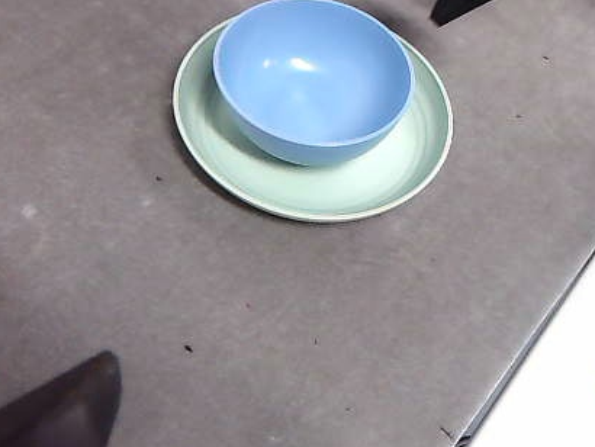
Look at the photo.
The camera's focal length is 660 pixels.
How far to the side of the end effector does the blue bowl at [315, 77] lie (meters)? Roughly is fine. Probably 0.04 meters left.
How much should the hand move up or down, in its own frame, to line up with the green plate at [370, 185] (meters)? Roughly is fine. Move 0.08 meters down.
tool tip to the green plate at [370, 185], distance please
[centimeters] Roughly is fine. I estimate 35 centimeters.
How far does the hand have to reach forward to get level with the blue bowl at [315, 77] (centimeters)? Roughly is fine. Estimated 41 centimeters.
